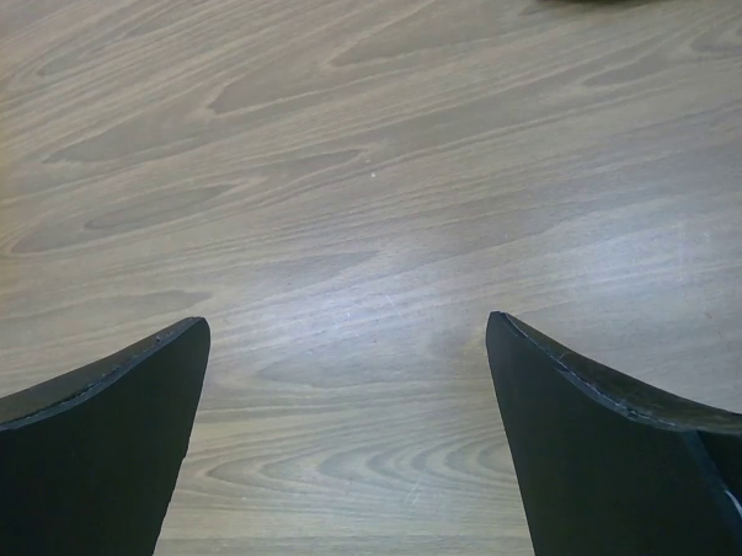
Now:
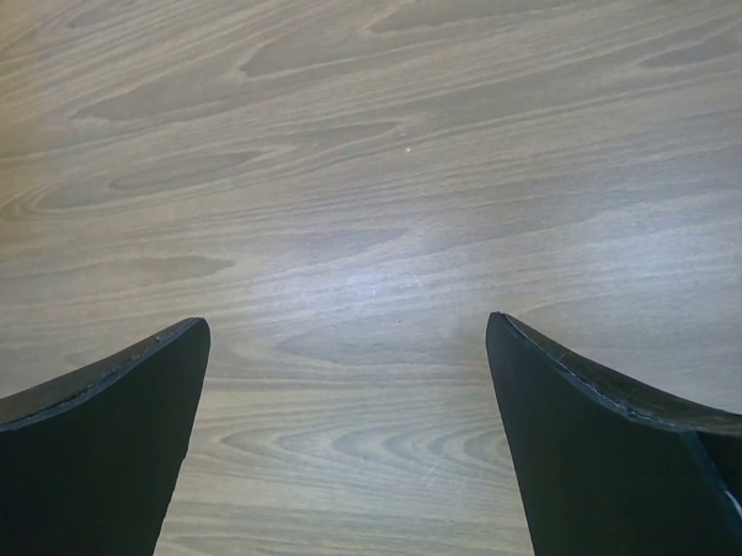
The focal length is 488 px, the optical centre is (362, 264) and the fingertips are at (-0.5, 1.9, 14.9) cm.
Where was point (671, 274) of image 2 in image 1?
[627, 278]
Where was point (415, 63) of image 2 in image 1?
[374, 93]
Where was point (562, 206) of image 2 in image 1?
[522, 219]
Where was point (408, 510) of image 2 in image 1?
[396, 529]
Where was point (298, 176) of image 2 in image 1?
[269, 206]
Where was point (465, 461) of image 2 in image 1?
[448, 475]
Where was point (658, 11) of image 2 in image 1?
[595, 35]
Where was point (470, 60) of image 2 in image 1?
[426, 88]
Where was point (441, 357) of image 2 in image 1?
[417, 373]
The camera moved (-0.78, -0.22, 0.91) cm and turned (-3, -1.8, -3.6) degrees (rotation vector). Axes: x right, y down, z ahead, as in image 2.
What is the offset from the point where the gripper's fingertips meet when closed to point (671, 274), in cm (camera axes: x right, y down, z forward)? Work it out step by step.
Match in image 1: (627, 278)
Lens distortion: small
Corrected for the turn = (627, 278) rotated by (3, 1.8, 3.6) degrees = (646, 270)
Disparity in x = 646 - 671 = -25 px
Pixels from centre = 646 - 362 = 284 px
Depth = (focal length * move right - pixels from centre * move ahead) / disparity = (488 * (-0.78) - 284 * 0.91) / (-25) = (-380.64 - 258.44) / (-25) = -639.08 / (-25) = 25.6 cm
Right of the camera: about 16.4 cm
Down from the camera: about 0.6 cm
From the fingertips = (right, down, depth) - fingertips = (16.4, 0.6, 25.6) - (-0.5, 1.9, 14.9) = (16.9, -1.3, 10.7) cm
Between the fingers? no
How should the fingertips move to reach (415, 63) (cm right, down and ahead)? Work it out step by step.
Match in image 1: (374, 93)
Lens distortion: small
Corrected for the turn = (374, 93) rotated by (3, 1.8, 3.6) degrees = (402, 65)
Disparity in x = 402 - 415 = -13 px
Pixels from centre = 402 - 362 = 40 px
Depth = (focal length * move right - pixels from centre * move ahead) / disparity = (488 * (-0.78) - 40 * 0.91) / (-13) = (-380.64 - 36.4) / (-13) = -417.04 / (-13) = 32.1 cm
Right of the camera = (x - centre x) * depth / focal length = (415 - 362) * 32.1 / 488 = 3.5 cm
Down from the camera = (y - centre y) * depth / focal length = (63 - 264) * 32.1 / 488 = -13.2 cm
From the fingertips = (right, down, depth) - fingertips = (3.5, -13.2, 32.1) - (-0.5, 1.9, 14.9) = (4.0, -15.1, 17.2) cm
Between the fingers? no
